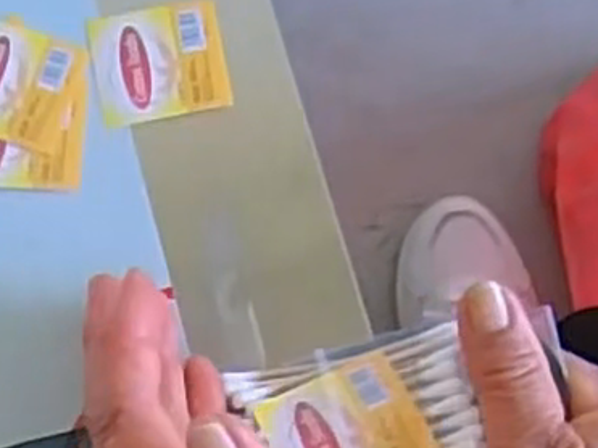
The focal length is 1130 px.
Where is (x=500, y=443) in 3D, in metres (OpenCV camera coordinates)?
(0.056, 0.061, 0.312)

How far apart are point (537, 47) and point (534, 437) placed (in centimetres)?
59.0

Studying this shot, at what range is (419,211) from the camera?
2.700ft

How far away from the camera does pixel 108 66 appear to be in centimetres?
37.9

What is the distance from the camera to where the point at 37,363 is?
1.162 feet

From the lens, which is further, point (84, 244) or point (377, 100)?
point (377, 100)

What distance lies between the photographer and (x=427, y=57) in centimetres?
85.5

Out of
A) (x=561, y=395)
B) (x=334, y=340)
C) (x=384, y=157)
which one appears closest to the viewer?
(x=561, y=395)

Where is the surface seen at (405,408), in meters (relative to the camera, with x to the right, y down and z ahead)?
(0.031, 0.054, 0.329)

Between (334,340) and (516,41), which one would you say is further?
(516,41)

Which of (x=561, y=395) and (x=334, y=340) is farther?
(x=334, y=340)

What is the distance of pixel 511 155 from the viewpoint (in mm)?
832

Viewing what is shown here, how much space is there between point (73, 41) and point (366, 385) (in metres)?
0.153

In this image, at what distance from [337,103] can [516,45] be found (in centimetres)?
14.4

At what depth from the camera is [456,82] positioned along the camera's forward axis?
33.29 inches

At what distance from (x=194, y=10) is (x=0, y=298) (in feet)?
0.381

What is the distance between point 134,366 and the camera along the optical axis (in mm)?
292

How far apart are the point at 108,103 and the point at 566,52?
0.550m

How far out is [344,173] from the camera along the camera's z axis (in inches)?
32.48

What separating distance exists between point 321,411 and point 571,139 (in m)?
0.508

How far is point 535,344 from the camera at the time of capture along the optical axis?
0.326 m

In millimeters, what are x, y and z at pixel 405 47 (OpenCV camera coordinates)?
(79, -131, 858)

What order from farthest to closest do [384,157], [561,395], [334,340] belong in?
[384,157] > [334,340] > [561,395]
